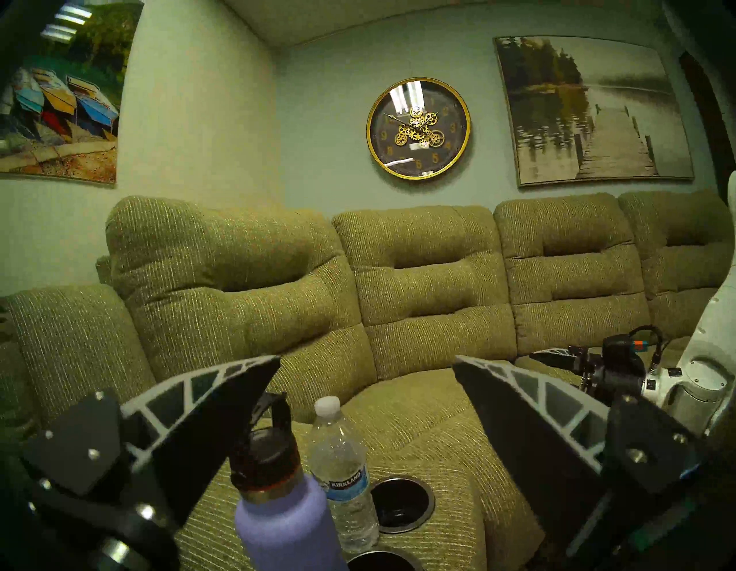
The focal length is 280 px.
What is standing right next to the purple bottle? A clear plastic water bottle
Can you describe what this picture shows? A gripper's two dark jaws reach toward a purple bottle and a clear water bottle beside cup holders on a greenish-brown sectional sofa, with a clock and two pictures on the walls behind.
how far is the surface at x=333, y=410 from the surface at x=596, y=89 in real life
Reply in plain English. 202.0 centimetres or so.
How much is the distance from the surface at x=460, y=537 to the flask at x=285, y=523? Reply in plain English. Roughly 25.8 centimetres.
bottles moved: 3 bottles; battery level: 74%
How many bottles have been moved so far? 3 bottles have been moved.
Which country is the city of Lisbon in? Portugal
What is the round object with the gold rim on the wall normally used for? Telling the time
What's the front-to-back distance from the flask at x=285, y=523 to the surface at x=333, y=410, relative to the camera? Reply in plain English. Around 11.9 centimetres deeper.
